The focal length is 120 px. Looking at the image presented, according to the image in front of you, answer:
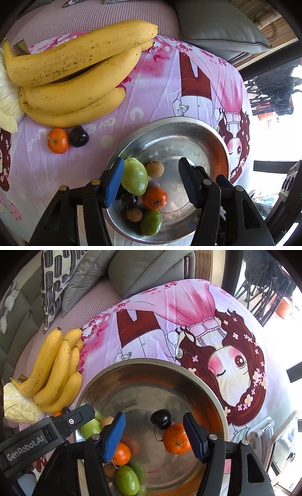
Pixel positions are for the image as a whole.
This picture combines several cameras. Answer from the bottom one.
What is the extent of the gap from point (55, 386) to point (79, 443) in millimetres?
163

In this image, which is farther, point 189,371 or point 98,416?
point 98,416

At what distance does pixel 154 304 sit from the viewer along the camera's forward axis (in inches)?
8.27

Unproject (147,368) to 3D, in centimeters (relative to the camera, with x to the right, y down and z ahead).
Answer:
(-0.7, -2.0, 15.1)

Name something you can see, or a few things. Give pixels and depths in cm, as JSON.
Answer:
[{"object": "steel bowl", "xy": [188, 373], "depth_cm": 13.0}, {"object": "glossy dark cherry", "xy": [162, 421], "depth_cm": 13.7}]

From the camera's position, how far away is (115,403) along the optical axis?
17.9cm

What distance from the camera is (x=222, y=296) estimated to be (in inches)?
7.00

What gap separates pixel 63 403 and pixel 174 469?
24.5cm

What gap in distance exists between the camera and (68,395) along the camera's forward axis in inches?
7.49

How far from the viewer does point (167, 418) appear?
0.138m

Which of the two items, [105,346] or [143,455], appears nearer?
[143,455]

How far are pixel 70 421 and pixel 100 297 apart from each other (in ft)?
1.240

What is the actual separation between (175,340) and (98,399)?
6.31 inches

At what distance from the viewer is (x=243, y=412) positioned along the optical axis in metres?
0.128

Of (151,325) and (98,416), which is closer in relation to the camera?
(98,416)

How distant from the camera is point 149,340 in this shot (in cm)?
19.1

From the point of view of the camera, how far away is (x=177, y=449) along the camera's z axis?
0.117 meters

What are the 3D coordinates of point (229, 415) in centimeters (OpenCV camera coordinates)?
(10.8, 4.5, 13.3)
